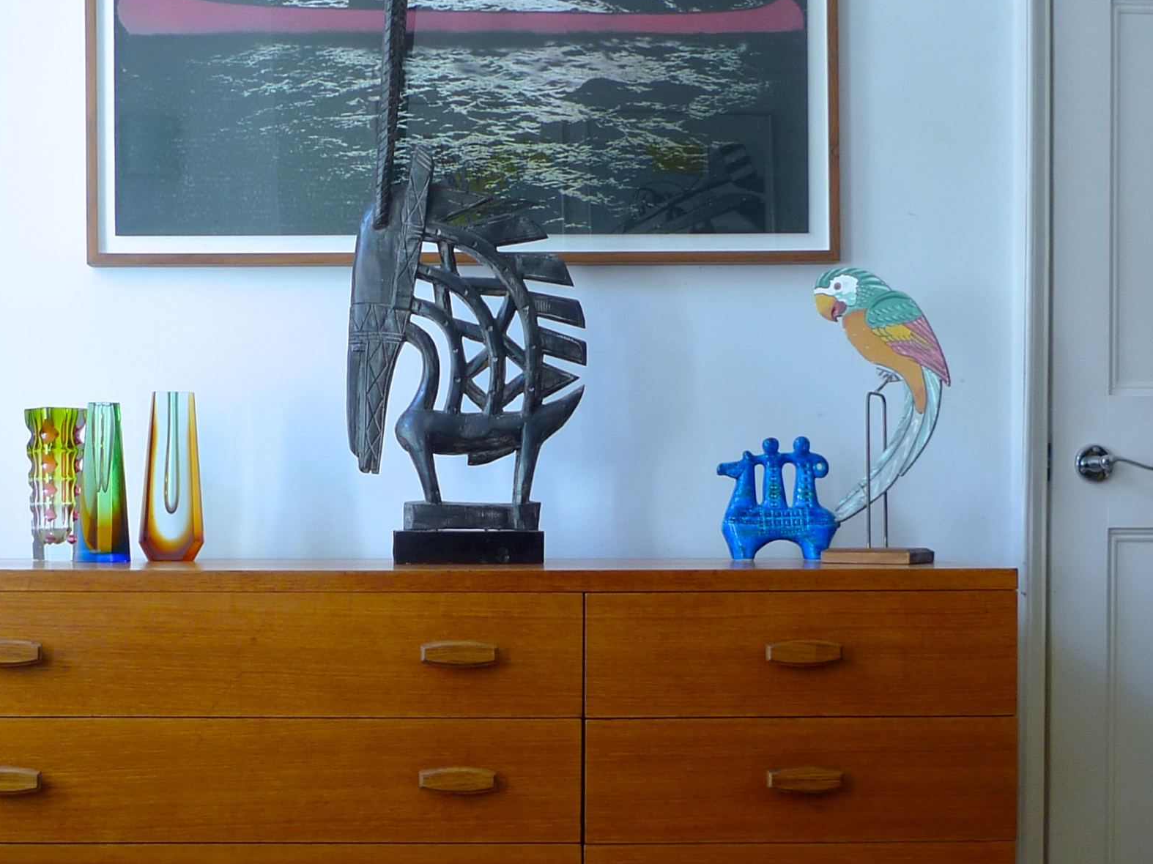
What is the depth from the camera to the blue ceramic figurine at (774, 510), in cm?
208.0
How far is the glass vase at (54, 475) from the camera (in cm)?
211.5
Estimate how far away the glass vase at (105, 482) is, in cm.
209.6
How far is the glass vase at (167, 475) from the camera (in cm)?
214.5
